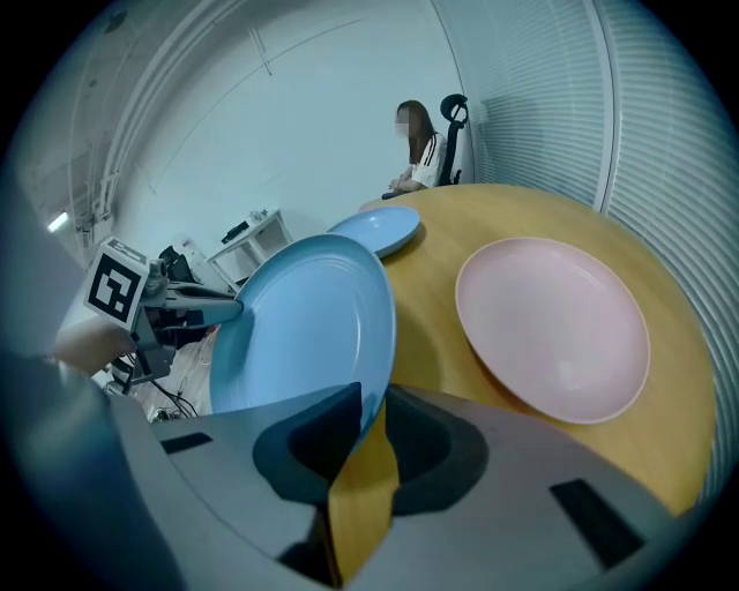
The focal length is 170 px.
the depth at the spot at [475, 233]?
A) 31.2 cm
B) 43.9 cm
A) 31.2 cm
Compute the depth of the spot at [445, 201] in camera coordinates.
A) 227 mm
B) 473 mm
B) 473 mm
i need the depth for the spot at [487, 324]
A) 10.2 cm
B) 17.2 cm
B) 17.2 cm
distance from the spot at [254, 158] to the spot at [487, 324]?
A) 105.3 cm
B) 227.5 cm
B) 227.5 cm
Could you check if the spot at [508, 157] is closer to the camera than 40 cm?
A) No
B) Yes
A) No
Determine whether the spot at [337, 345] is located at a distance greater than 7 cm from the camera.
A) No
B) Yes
B) Yes
